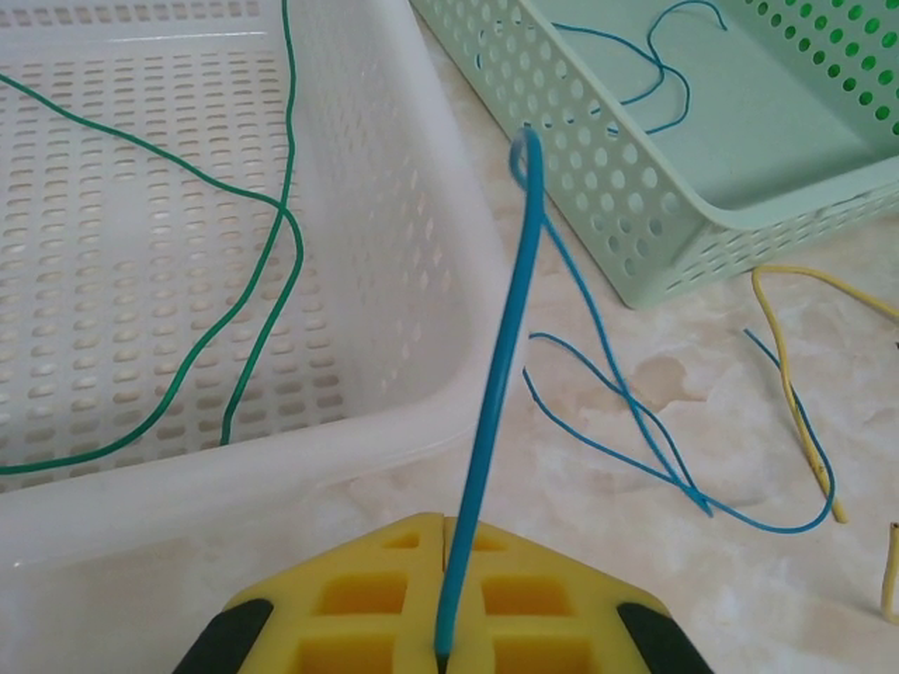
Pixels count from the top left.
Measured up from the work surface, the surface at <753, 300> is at 0.000 meters.
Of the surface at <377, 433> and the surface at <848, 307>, the surface at <848, 307> is lower.
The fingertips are 0.126 meters off the work surface.
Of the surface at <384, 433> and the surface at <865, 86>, the surface at <865, 86> is lower.
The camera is 0.224 meters above the work surface.
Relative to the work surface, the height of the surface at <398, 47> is 0.105 meters.
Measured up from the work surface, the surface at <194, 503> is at 0.107 meters.
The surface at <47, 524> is 0.108 meters above the work surface.
